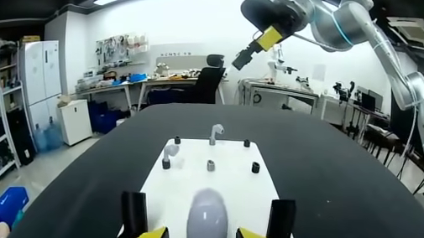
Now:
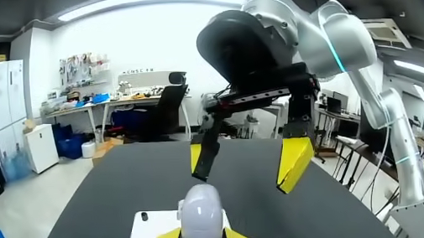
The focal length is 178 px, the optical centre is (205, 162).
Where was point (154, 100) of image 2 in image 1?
[191, 82]
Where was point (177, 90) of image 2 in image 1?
[214, 71]
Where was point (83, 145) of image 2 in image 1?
[118, 121]
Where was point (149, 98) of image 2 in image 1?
[186, 79]
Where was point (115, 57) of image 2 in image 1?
[152, 40]
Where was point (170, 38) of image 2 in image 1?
[207, 24]
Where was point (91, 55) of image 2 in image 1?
[128, 37]
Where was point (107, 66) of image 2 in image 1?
[145, 48]
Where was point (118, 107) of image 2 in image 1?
[155, 87]
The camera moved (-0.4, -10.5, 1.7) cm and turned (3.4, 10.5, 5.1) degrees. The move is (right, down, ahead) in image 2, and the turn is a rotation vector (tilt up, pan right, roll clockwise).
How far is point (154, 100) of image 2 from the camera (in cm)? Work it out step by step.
Same point in image 1: (191, 82)
Lens distortion: too large to triangulate
Depth ≈ 228.9 cm
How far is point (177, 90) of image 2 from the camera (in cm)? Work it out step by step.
Same point in image 1: (214, 71)
Lens distortion: too large to triangulate
Depth ≈ 184.6 cm
